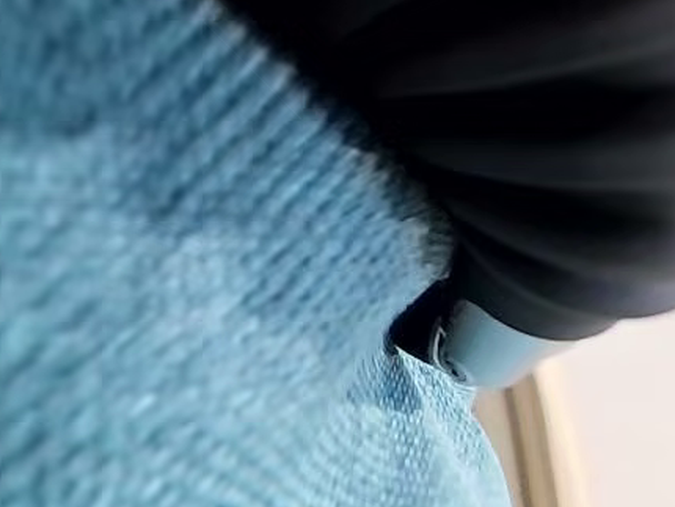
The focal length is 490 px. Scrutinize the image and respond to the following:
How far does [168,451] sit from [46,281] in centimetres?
2.5

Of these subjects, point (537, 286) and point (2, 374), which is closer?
point (2, 374)

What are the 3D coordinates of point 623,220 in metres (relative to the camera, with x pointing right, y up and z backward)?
(0.038, 0.004, -0.069)

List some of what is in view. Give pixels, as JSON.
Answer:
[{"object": "blue fabric", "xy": [116, 393]}]

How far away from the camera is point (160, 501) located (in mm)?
57

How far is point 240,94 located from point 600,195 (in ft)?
0.160

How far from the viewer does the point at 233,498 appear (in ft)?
0.214

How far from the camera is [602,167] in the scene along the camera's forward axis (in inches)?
2.44

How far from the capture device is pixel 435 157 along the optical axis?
7.4cm

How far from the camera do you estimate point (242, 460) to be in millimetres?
67

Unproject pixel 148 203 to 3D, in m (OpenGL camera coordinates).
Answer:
(-0.023, 0.006, -0.061)

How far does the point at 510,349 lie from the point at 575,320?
1.4 cm

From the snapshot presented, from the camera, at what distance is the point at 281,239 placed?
72mm

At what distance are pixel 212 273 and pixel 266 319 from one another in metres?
0.011

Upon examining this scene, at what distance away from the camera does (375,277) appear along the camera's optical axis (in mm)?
84

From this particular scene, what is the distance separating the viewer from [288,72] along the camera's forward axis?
6.7 cm

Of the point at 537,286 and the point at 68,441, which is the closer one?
the point at 68,441
